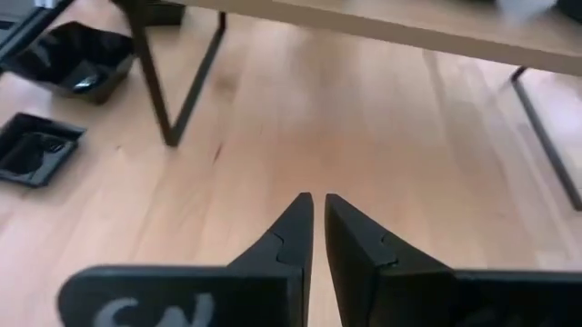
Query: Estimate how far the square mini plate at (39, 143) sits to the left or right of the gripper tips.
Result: 22 cm to the left
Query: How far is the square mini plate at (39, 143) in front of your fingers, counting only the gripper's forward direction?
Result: 14 cm
